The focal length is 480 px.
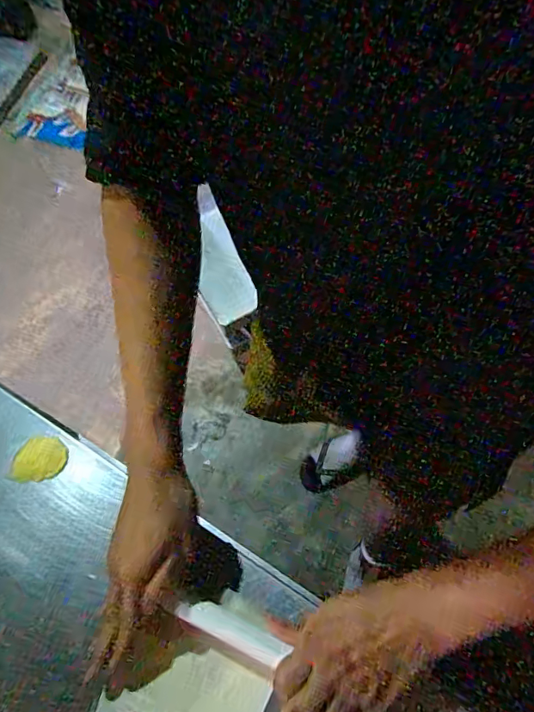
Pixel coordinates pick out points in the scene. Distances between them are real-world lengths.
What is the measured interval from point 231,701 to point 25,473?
0.962 feet

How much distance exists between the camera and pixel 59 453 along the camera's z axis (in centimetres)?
48.2

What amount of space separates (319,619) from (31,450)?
334 millimetres

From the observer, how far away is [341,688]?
32.0 cm

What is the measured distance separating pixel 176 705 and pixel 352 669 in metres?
0.160

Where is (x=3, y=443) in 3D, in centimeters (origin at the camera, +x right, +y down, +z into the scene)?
(-28.4, 9.5, 50.1)

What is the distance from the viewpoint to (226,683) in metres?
0.370

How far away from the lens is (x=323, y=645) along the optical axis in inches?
13.21

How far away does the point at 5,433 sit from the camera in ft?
1.659

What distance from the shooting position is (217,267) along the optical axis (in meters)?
0.435

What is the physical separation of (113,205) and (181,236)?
5.8 centimetres

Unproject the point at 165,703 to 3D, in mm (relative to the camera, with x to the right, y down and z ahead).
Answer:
(-85, 292, 369)

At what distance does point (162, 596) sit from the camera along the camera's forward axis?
0.382 m

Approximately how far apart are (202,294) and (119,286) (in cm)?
7.2

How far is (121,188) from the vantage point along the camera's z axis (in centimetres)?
39.5

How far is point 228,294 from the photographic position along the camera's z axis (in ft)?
1.443

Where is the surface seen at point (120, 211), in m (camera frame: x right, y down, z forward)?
(-0.119, -0.115, 0.402)
